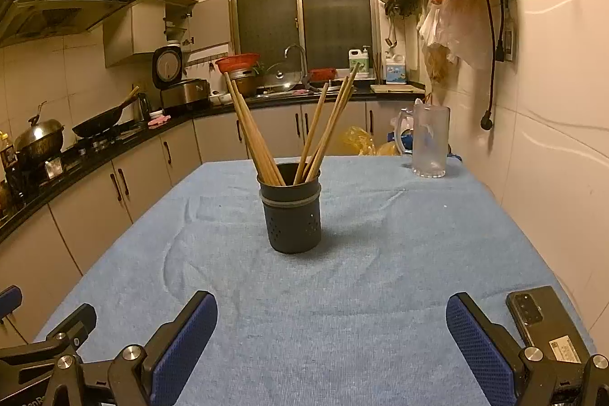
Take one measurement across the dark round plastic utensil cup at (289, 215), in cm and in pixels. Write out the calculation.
Physical size: about 12.3 cm
Opposite edges: (288, 162), (291, 253)
Size in pixels = sqrt((291 - 288)^2 + (253 - 162)^2) = 91 px
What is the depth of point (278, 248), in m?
0.37
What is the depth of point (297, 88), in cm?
190.6
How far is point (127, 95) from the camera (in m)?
1.42
